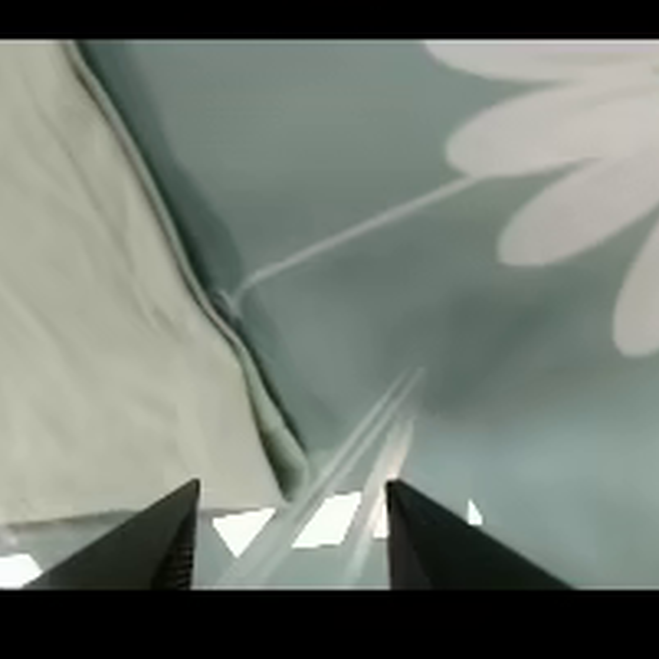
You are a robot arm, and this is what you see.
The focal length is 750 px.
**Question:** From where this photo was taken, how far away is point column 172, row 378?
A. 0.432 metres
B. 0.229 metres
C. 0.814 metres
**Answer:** B

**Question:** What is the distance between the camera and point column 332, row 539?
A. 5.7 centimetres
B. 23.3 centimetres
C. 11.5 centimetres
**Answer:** B

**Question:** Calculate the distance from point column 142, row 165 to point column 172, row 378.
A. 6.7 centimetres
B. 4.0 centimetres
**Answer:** A

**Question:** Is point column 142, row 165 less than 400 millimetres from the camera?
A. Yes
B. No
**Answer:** A

